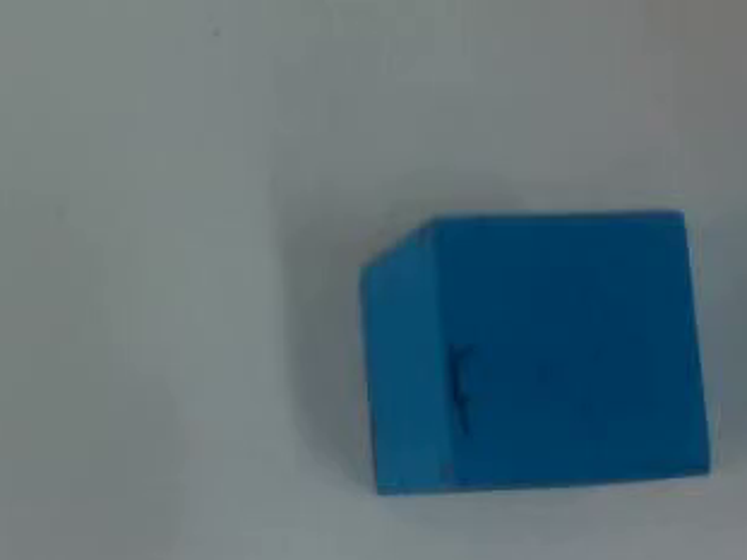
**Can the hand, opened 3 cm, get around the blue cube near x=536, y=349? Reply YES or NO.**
NO

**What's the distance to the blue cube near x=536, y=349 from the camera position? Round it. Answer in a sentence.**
The blue cube near x=536, y=349 is at a depth of 27 cm.

